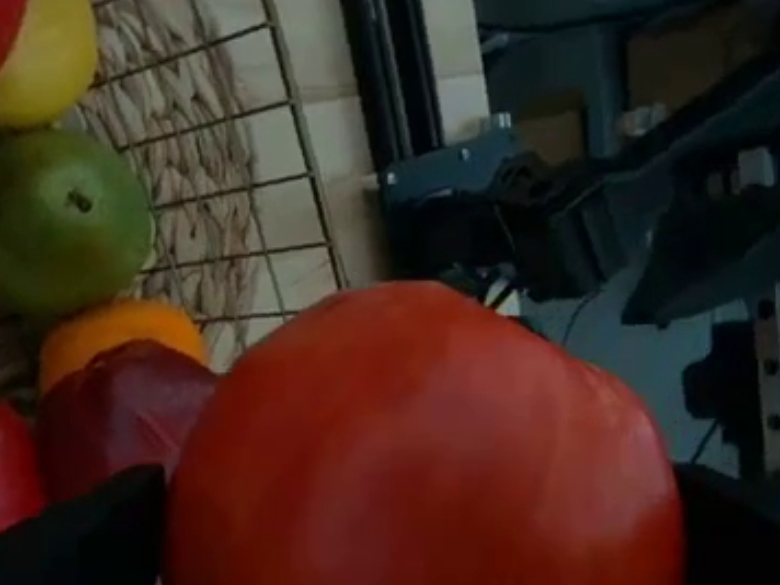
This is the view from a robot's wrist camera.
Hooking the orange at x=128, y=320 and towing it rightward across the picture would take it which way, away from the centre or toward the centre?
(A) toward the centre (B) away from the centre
A

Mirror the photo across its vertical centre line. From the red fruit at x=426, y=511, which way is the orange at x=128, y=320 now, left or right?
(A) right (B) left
A

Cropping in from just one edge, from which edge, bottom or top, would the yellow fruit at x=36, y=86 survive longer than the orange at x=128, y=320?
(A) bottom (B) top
A

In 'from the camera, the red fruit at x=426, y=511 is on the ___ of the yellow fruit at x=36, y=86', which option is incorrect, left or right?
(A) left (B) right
A

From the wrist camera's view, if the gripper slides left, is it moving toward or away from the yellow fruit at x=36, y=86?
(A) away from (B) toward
B

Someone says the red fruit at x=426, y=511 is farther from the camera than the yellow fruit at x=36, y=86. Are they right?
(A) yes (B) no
B

